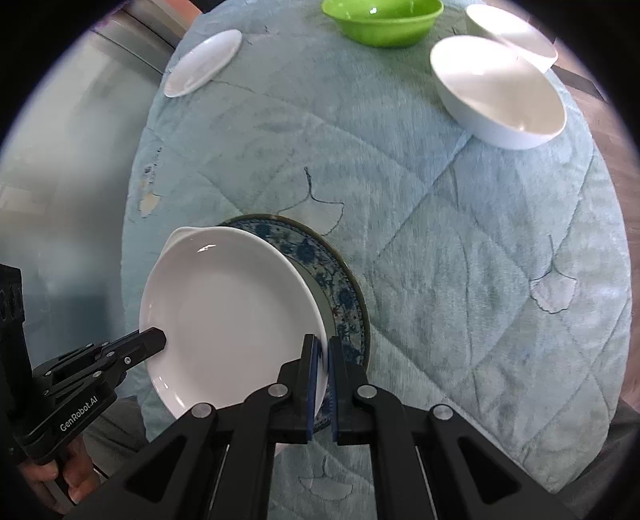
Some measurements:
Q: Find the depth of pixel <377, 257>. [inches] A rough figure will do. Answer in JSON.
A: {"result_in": 6}
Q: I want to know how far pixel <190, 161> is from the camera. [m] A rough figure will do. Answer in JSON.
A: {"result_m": 0.22}
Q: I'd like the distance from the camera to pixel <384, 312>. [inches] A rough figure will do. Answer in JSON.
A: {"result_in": 6}
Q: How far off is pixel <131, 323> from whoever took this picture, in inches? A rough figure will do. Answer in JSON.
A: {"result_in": 10}
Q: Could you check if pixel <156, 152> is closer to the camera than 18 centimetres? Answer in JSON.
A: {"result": false}
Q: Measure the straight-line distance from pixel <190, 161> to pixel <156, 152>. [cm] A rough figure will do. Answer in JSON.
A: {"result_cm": 10}
